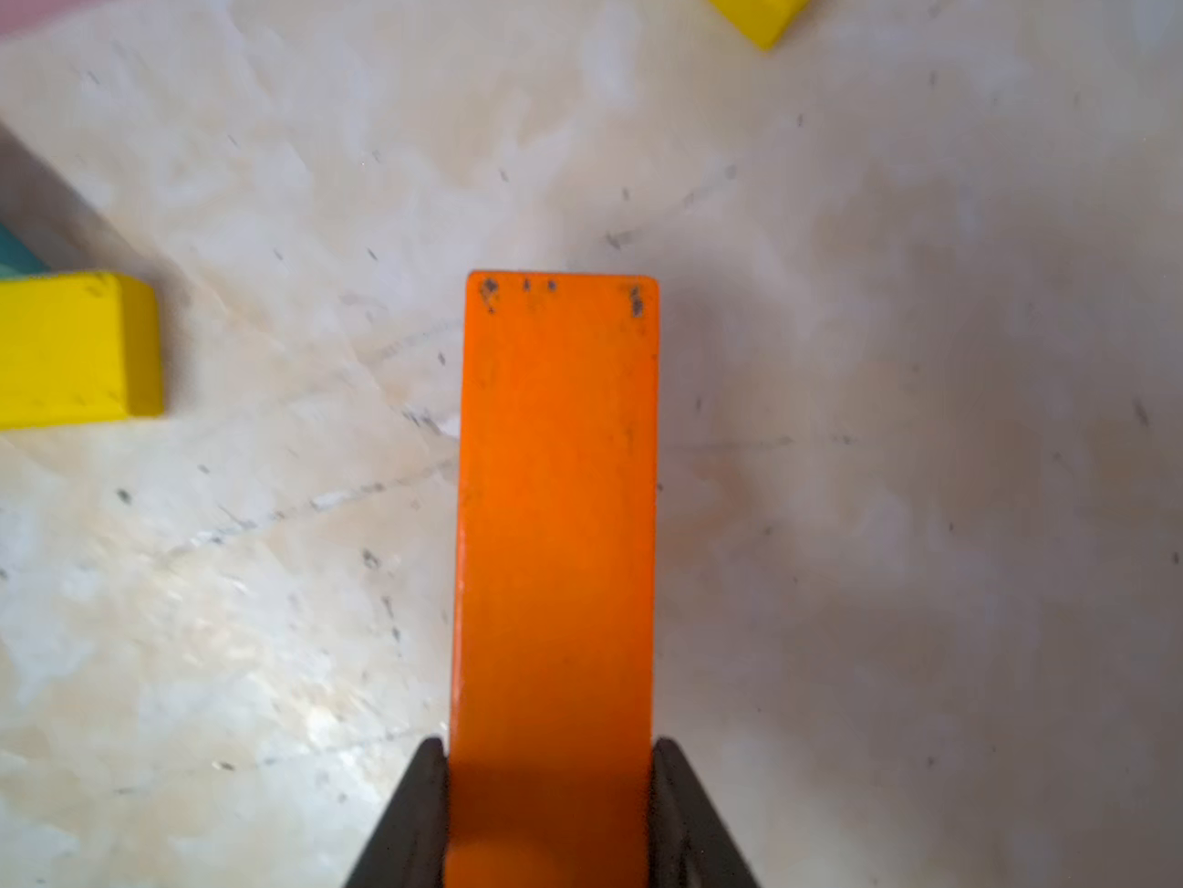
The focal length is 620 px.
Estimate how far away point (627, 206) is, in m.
0.154
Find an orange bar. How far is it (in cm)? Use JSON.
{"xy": [557, 477], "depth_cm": 9.0}
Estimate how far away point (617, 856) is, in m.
0.084
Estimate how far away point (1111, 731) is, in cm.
15.4
